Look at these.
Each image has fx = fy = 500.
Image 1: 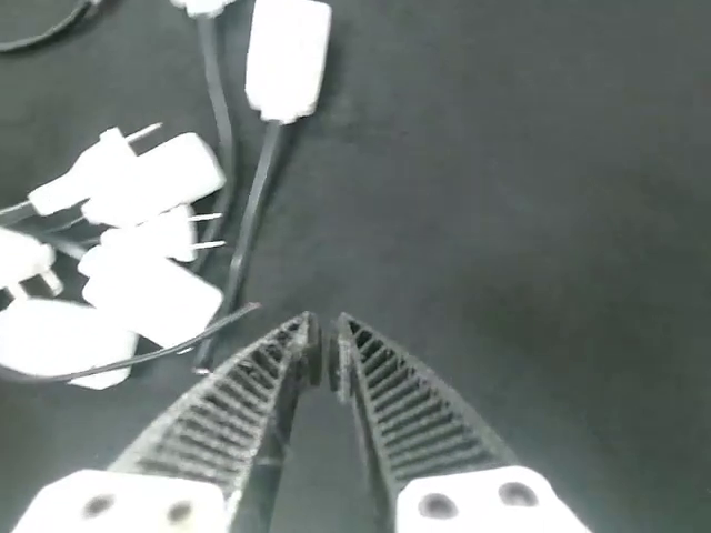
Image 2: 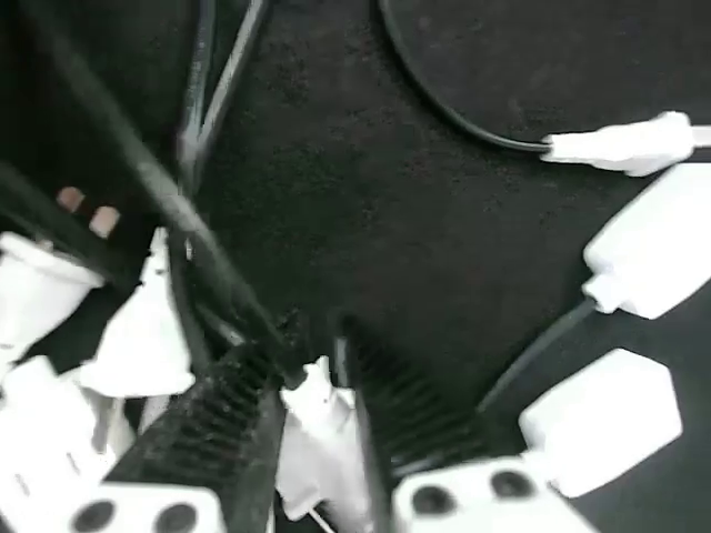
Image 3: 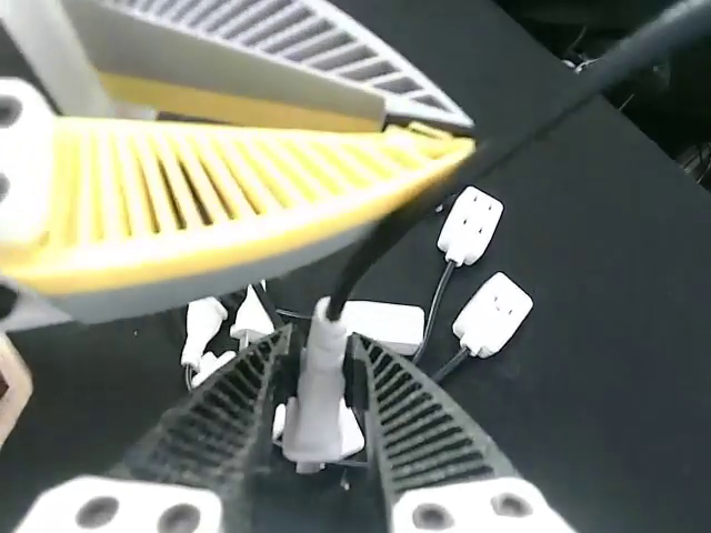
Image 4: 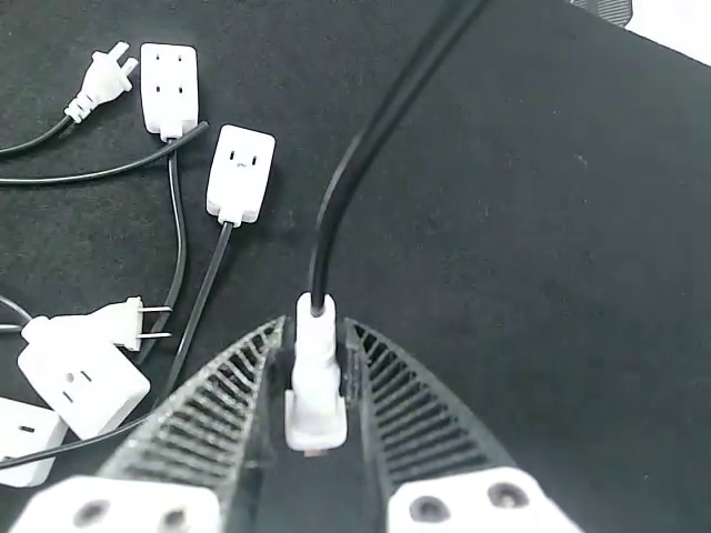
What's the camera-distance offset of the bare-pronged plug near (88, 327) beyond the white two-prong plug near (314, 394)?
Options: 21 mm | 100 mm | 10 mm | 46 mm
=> 100 mm
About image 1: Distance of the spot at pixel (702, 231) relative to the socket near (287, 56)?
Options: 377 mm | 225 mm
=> 225 mm
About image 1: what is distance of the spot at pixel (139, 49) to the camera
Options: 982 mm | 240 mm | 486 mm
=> 240 mm
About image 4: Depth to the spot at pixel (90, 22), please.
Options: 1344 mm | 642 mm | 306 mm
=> 306 mm
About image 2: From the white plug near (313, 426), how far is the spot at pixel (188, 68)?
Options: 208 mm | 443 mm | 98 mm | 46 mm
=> 98 mm
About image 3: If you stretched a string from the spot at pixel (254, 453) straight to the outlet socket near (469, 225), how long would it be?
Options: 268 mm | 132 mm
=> 268 mm
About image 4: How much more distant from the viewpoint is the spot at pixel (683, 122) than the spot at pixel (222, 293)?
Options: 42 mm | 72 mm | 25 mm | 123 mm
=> 123 mm
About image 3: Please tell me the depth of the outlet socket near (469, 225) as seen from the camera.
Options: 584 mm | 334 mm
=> 334 mm
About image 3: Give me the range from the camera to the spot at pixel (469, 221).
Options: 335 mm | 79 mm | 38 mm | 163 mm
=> 335 mm
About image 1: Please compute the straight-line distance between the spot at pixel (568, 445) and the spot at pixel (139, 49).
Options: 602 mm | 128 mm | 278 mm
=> 278 mm
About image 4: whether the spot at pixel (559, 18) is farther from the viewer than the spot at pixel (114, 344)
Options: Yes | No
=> Yes
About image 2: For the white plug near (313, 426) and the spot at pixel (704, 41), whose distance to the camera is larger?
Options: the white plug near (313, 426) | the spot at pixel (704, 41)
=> the spot at pixel (704, 41)
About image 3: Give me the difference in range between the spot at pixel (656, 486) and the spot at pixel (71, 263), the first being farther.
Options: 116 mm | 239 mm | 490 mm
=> 239 mm
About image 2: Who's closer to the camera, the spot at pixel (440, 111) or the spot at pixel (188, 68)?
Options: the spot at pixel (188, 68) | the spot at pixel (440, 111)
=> the spot at pixel (188, 68)
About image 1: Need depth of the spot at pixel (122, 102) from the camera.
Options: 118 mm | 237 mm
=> 237 mm
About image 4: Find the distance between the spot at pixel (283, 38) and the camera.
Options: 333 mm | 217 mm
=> 333 mm
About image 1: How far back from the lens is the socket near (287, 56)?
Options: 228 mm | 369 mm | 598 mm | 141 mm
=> 228 mm
